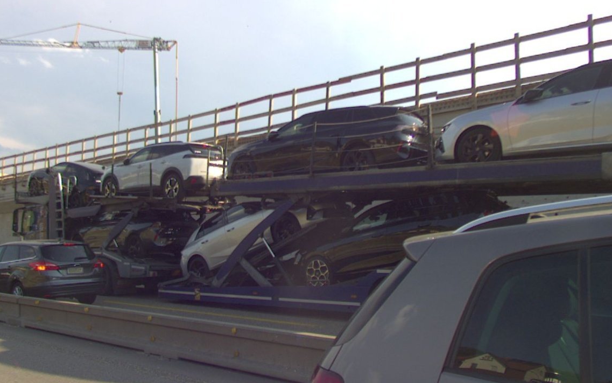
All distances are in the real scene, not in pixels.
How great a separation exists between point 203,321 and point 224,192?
16.0 feet

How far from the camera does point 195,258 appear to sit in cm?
1462

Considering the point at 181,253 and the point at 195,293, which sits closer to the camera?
the point at 195,293

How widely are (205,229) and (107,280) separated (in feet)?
12.2

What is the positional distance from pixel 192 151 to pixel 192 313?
3.96 metres

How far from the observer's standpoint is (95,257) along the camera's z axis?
34.6 ft

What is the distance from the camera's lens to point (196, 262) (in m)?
14.1

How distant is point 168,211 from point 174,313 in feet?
11.4

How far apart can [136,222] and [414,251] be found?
12159mm

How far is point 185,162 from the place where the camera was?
12520mm

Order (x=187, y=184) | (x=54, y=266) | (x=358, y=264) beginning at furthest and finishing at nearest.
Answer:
(x=187, y=184) → (x=54, y=266) → (x=358, y=264)

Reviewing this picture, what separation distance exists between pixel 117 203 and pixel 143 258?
1638mm

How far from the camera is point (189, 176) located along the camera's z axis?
12.6 metres

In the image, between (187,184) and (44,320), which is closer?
(44,320)

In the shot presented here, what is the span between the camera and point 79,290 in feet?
33.0

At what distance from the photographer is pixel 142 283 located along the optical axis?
1361 centimetres

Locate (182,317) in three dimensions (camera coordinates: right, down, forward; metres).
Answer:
(-2.34, 2.31, 9.86)

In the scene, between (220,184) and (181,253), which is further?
(181,253)

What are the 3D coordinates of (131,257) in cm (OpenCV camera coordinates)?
(-441, 160, 1308)

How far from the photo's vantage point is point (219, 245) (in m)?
11.6

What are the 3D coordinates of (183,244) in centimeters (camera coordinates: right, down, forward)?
(-307, 128, 1316)

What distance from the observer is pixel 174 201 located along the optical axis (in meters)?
12.4

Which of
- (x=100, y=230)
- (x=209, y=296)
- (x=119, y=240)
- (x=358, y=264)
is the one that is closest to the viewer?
(x=358, y=264)
